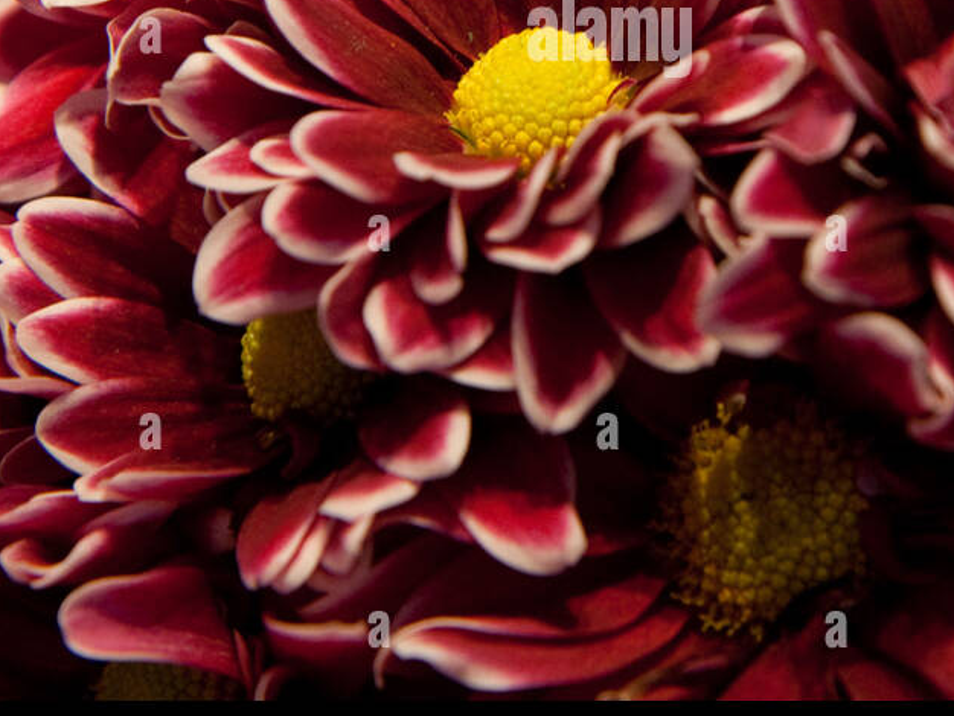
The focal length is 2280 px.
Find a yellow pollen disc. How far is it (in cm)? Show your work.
Pixel: (761, 515)
Opposite edges: (703, 625), (816, 412)
Size in pixels = √((816 - 703)² + (625 - 412)²) = 241 px
Actual size ≈ 1.9 cm
Depth = focal length · actual size / size in pixels = 2280 · 1.9 / 241 = 18.0 cm
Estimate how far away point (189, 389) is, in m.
0.185
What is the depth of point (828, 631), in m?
0.178
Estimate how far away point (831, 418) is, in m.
0.179
